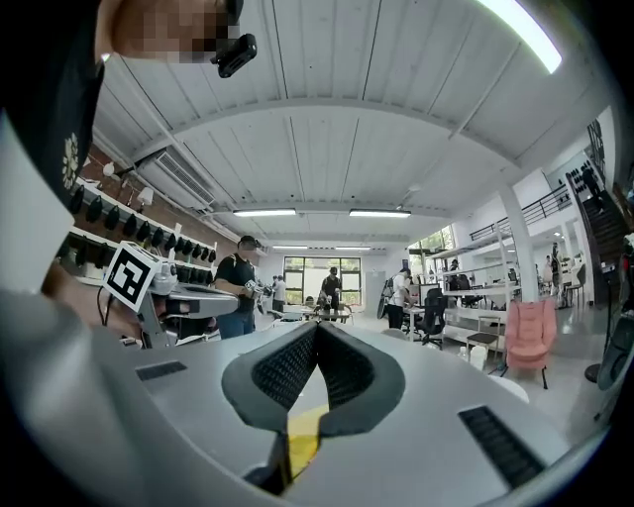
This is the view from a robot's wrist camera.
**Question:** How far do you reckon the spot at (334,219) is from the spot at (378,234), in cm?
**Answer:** 183.3 cm.

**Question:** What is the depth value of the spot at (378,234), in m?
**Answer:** 4.673 m.

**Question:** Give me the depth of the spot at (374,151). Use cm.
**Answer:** 168.3 cm.

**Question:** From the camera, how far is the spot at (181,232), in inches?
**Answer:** 97.5 in.

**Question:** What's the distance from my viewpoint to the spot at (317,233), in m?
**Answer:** 4.755 m.

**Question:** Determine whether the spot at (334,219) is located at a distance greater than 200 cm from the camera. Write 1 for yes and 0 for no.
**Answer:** 1

